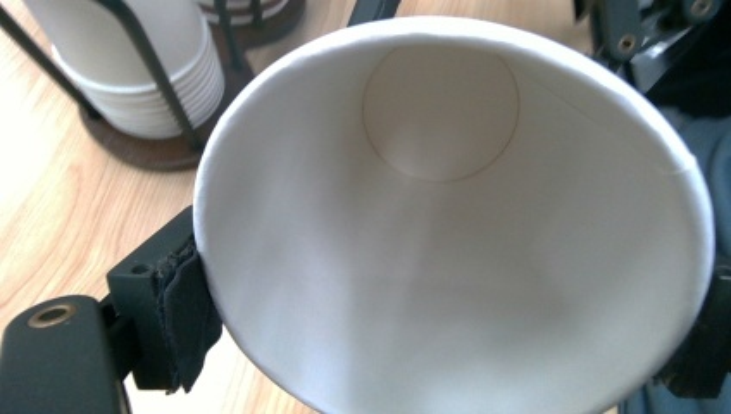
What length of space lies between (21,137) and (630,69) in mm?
322

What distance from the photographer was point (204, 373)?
19.6 cm

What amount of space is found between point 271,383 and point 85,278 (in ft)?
0.387

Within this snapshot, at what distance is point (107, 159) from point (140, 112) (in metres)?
0.052

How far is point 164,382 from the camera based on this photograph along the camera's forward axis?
6.1 centimetres

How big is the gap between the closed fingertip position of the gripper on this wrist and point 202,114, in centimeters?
16.9

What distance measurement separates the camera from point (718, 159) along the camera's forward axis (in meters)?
0.248

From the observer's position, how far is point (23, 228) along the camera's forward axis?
0.686 ft

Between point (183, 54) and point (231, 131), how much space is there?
0.165 m

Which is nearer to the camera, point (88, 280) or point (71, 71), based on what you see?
point (71, 71)

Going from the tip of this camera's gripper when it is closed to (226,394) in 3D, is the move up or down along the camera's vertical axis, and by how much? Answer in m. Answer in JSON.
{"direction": "down", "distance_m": 0.090}

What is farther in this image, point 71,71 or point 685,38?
point 71,71

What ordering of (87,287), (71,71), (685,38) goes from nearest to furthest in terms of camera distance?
(685,38) → (71,71) → (87,287)

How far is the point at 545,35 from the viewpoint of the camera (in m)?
0.317

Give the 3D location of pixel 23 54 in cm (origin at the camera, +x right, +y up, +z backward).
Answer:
(-22.7, 10.1, -24.7)

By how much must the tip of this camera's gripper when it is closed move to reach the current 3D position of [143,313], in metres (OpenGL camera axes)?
(-0.044, -0.009, 0.056)

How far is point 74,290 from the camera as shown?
7.95 inches

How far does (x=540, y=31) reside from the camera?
318mm

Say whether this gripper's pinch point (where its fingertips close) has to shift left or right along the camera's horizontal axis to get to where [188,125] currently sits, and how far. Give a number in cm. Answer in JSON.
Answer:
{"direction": "left", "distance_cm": 10.6}

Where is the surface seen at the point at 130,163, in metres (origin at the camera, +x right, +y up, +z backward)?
(-0.144, 0.027, -0.227)

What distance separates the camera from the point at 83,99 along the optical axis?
0.688 feet

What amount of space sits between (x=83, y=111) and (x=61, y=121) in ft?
0.084

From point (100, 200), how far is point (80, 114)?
0.054 m

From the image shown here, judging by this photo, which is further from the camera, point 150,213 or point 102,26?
point 150,213

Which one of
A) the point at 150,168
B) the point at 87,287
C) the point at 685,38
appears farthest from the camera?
the point at 150,168

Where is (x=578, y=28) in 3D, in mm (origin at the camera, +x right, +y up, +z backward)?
(186, 156, -325)

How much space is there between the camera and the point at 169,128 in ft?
0.716
